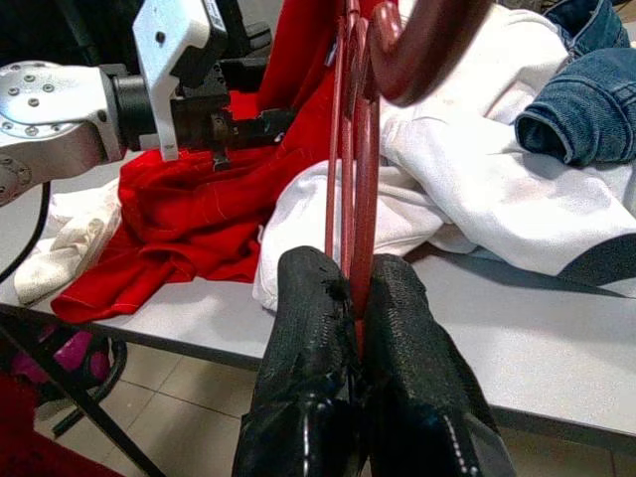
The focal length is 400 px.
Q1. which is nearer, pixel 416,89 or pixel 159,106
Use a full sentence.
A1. From the camera's viewpoint, the closer of pixel 416,89 and pixel 159,106 is pixel 416,89.

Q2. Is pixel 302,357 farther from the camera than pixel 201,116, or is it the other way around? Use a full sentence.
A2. Between pixel 201,116 and pixel 302,357, the one that lies farther from the camera is pixel 201,116.

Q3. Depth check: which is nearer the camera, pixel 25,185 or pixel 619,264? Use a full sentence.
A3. Looking at pixel 25,185 and pixel 619,264, the camera sits closer to pixel 619,264.

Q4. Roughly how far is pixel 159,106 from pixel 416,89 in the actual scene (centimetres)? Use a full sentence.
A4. The Euclidean distance from pixel 159,106 to pixel 416,89 measures 21.2 centimetres.

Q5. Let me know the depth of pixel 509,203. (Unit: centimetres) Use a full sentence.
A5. The distance between the lens and pixel 509,203 is 21.9 centimetres.

